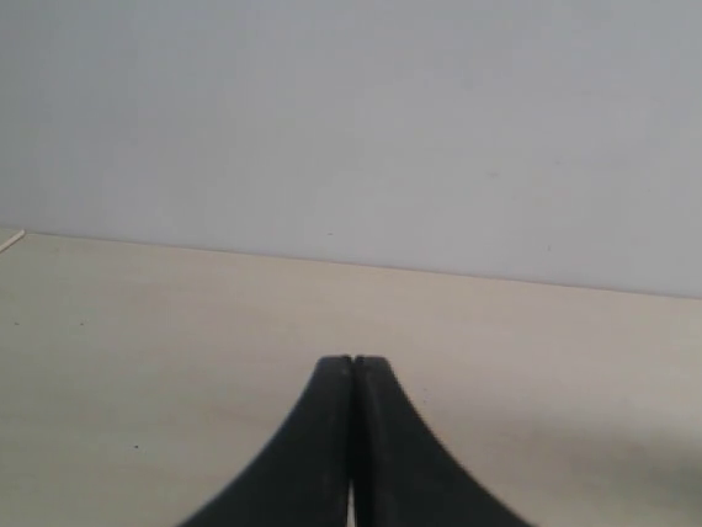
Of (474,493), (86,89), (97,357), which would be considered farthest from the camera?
(86,89)

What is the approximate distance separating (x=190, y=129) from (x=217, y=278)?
0.524 ft

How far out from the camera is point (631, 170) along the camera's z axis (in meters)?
0.63

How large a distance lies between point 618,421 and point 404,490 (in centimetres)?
46.5

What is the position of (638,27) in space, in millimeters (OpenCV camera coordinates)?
(269, -221, 564)

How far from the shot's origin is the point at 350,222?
680 millimetres

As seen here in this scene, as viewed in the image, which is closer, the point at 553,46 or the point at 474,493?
the point at 474,493

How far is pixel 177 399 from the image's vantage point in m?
0.46

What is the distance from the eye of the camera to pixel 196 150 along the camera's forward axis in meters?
0.65

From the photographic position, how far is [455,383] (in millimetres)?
507

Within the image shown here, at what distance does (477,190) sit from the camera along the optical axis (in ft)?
2.14

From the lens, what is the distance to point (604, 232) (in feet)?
2.20

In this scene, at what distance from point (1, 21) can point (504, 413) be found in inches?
23.32

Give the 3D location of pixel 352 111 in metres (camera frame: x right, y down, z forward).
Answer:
(0.002, -0.156, 0.617)

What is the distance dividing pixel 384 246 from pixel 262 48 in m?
0.25

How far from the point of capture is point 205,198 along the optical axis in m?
0.68

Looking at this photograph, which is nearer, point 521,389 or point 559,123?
point 521,389
